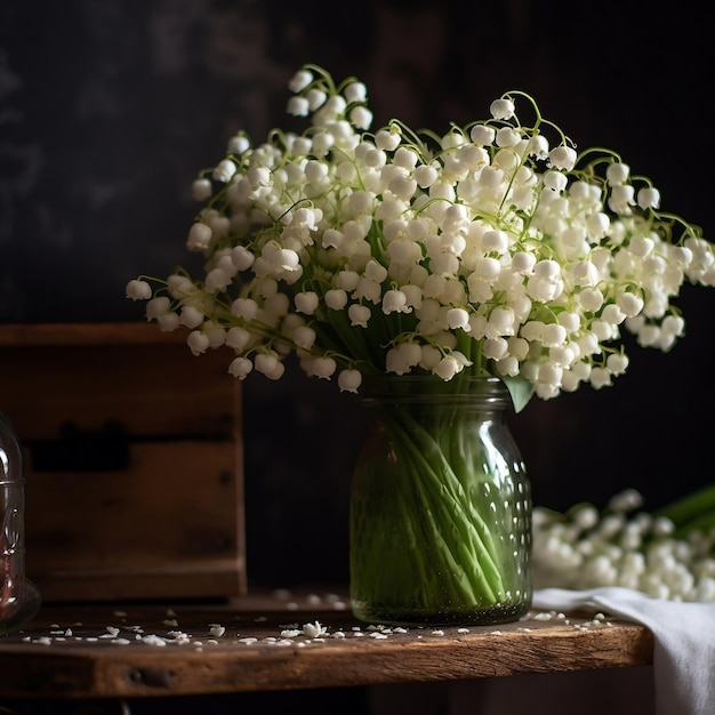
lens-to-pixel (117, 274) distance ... 1.01 metres
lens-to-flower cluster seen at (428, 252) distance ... 0.74 metres
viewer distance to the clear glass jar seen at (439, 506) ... 0.78 metres
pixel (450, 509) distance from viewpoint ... 0.78 metres
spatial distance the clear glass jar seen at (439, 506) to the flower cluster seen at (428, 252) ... 0.13 metres
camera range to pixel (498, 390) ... 0.80 metres
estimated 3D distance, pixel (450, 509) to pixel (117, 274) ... 0.34 metres
